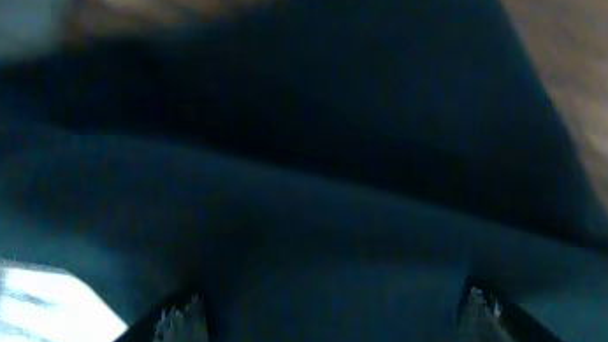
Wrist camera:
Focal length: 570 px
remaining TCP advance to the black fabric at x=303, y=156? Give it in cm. 1.9 centimeters
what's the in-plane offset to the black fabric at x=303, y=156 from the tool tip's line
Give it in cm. 0.5 centimeters to the left, then 2.0 centimeters up
